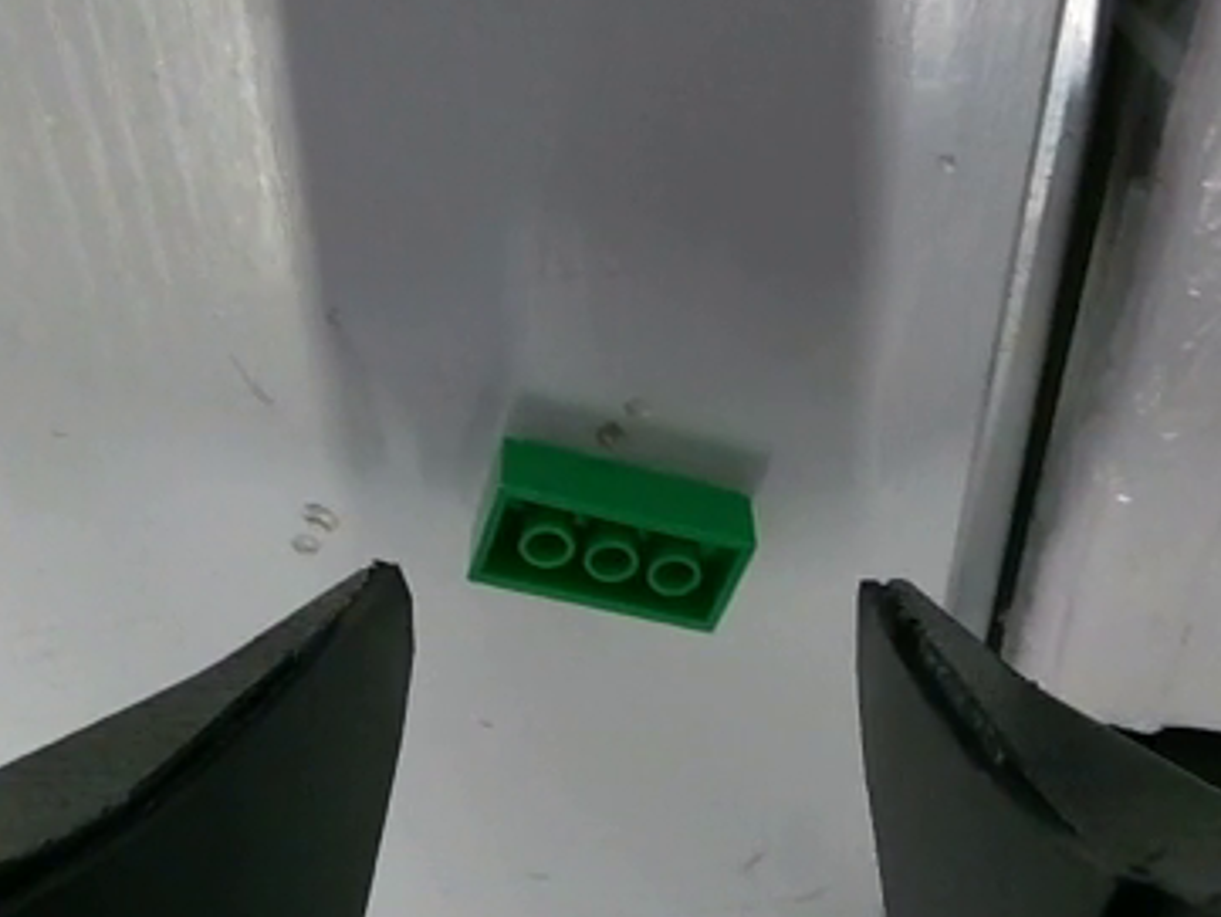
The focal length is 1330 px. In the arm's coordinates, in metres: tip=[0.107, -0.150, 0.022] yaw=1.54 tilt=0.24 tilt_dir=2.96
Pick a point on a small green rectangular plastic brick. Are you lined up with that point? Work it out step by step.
Small green rectangular plastic brick: pixel (593, 532)
Going straight down, the gripper lands at: (630, 526)
Gap right in the picture ≈ -0.004 m
Gap up in the picture ≈ -0.001 m
Picture right, in the arm's axes = (cos(yaw), sin(yaw)) = (cos(1.54), sin(1.54)) = (0.031, 1.000)
Picture up, in the arm's axes = (-sin(yaw), cos(yaw)) = (-1.000, 0.031)
Move = gap right × picture right + gap up × picture up = -0.004 × (0.031, 1.000) + (-0.001) × (-1.000, 0.031) = (0.001, -0.004) m
Target = tip + move = (0.107, -0.150) + (0.001, -0.004) = (0.108, -0.154) m
Length of the move = √(0.001² + (-0.004)²) = 0.004 m
Lined up (within 0.02 m)? 0.004 < 0.02, so yes
